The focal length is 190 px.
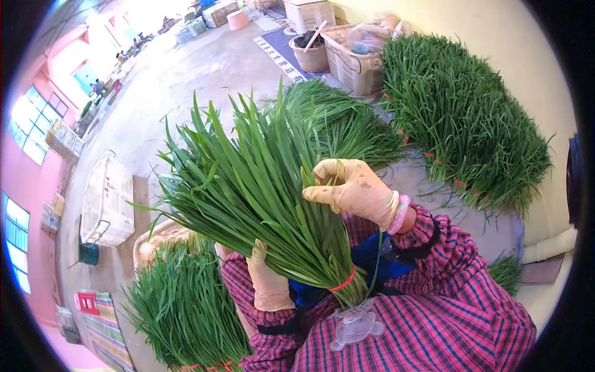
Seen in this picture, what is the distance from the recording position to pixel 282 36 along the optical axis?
1.648 meters

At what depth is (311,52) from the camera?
3.851ft

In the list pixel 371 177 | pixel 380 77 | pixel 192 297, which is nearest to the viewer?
pixel 371 177

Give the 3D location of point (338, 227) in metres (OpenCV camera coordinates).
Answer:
(0.079, 0.077, 0.306)

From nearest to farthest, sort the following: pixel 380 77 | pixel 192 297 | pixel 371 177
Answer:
1. pixel 371 177
2. pixel 192 297
3. pixel 380 77

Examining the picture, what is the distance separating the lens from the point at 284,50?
57.28 inches

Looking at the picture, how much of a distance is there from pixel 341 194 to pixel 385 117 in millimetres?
934

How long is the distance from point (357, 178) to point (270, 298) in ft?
0.803

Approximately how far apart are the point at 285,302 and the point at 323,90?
3.235 ft

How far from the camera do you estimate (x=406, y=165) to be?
2.751ft

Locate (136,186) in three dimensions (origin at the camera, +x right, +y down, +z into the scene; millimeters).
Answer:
(-1331, 38, 1238)

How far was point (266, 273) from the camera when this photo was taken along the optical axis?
0.944 feet

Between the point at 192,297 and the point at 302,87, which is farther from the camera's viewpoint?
the point at 302,87

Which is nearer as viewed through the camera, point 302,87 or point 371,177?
point 371,177

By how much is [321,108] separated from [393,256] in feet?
2.529

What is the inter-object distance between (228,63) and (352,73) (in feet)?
4.548

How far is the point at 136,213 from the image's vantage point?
49.46 inches

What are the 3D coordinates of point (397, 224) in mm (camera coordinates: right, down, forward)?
(136, 56, 215)

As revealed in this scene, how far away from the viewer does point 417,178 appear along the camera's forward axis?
0.772 m

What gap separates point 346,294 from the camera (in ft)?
1.070

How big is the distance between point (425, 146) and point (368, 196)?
757mm

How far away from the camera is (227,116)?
4.142 ft
